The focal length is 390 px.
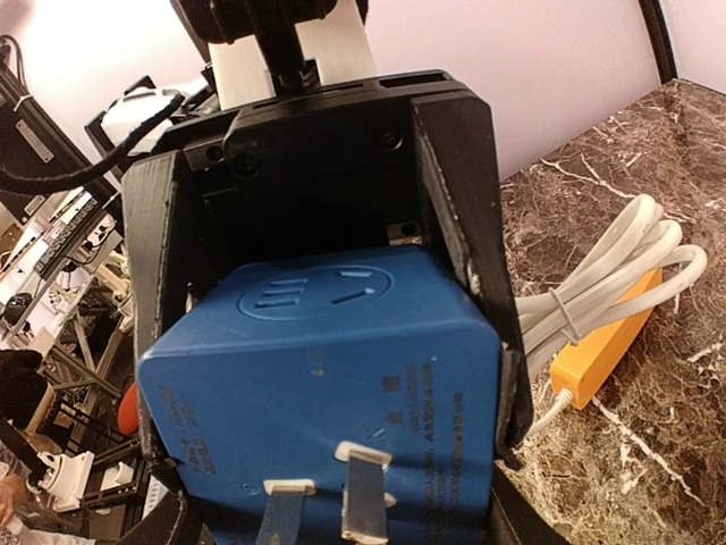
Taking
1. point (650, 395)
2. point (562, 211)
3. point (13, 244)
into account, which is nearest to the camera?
point (650, 395)

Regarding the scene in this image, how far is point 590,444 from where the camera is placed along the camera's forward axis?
272 millimetres

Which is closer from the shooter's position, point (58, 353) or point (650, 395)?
point (650, 395)

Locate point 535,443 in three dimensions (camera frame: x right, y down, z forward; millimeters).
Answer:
(167, 154, 304)

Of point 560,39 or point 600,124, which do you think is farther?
point 600,124

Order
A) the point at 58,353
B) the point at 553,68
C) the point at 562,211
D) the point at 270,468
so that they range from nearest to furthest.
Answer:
the point at 270,468
the point at 562,211
the point at 553,68
the point at 58,353

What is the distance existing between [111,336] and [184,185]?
13.289 feet

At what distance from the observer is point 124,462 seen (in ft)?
2.17

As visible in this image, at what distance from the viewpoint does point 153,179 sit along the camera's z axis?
0.09m

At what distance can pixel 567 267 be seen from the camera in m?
0.41

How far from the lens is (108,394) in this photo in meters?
2.88

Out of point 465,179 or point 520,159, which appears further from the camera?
point 520,159

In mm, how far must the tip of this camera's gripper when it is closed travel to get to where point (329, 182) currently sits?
78

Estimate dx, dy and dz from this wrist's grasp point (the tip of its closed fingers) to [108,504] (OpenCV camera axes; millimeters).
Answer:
(-505, 426, 504)

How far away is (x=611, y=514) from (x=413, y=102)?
1.080 feet

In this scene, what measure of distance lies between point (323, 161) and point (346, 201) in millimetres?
14

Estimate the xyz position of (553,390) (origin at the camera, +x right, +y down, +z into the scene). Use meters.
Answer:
(0.178, 0.103, 0.303)

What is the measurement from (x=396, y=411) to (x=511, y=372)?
0.068ft

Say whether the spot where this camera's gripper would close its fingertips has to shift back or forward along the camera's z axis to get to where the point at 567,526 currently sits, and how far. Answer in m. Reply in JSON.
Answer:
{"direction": "forward", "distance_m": 0.142}

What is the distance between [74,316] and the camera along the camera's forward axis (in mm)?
2963

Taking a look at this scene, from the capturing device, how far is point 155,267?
8.0 cm

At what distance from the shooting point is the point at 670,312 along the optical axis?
0.29 meters

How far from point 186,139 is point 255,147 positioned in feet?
0.10

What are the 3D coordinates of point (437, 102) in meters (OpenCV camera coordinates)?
(0.020, -0.040, 0.083)

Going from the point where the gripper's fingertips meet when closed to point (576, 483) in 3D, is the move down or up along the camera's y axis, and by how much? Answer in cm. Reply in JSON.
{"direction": "down", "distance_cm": 12.4}

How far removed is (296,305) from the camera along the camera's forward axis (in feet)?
0.23

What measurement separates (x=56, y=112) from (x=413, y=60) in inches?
23.82
